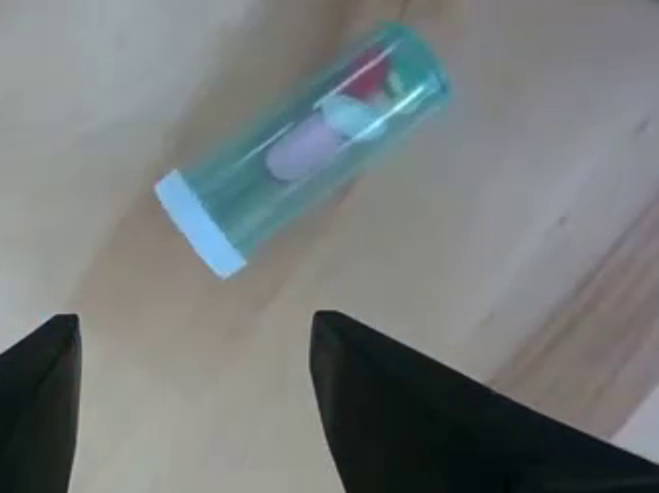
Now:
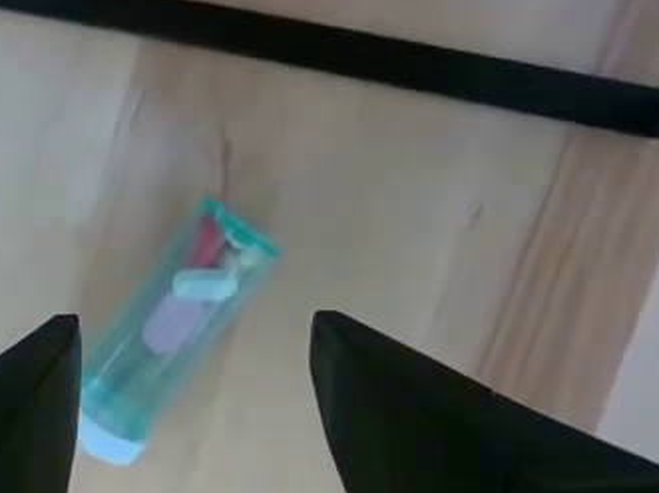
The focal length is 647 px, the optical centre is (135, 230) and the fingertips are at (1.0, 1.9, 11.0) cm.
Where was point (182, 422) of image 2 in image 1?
[277, 258]
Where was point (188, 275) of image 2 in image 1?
[341, 102]
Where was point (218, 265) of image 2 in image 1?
[370, 100]
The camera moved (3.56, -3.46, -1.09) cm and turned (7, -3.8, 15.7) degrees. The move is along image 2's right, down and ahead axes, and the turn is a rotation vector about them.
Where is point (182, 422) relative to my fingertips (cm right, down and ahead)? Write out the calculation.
In image 1: (277, 258)
Lens distortion: small
Without the rotation = (277, 258) rotated by (-7, 3.8, -15.7) degrees = (337, 291)
Disparity in x = 337 - 182 = 155 px
Pixels from centre = 337 - 135 = 202 px
Depth = (focal length * move right - pixels from centre * move ahead) / disparity = (647 * 3.56 - 202 * (-1.09)) / 155 = (2303.32 - (-220.18)) / 155 = 2523.5 / 155 = 16.3 cm
Right of the camera = (x - centre x) * depth / focal length = (182 - 135) * 16.3 / 647 = 1.2 cm
Down from the camera = (y - centre y) * depth / focal length = (422 - 230) * 16.3 / 647 = 4.8 cm
From the fingertips = (right, down, depth) - fingertips = (1.2, 4.8, 16.3) - (1.0, 1.9, 11.0) = (0.2, 2.9, 5.3) cm
Between the fingers? no
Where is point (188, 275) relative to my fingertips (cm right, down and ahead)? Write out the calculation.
In image 1: (341, 102)
Lens distortion: small
Without the rotation = (341, 102) rotated by (-7, 3.8, -15.7) degrees = (352, 123)
Disparity in x = 352 - 188 = 164 px
Pixels from centre = 352 - 135 = 217 px
Depth = (focal length * move right - pixels from centre * move ahead) / disparity = (647 * 3.56 - 217 * (-1.09)) / 164 = (2303.32 - (-236.53)) / 164 = 2539.85 / 164 = 15.5 cm
Right of the camera = (x - centre x) * depth / focal length = (188 - 135) * 15.5 / 647 = 1.3 cm
Down from the camera = (y - centre y) * depth / focal length = (275 - 230) * 15.5 / 647 = 1.1 cm
From the fingertips = (right, down, depth) - fingertips = (1.3, 1.1, 15.5) - (1.0, 1.9, 11.0) = (0.3, -0.8, 4.5) cm
Between the fingers? no
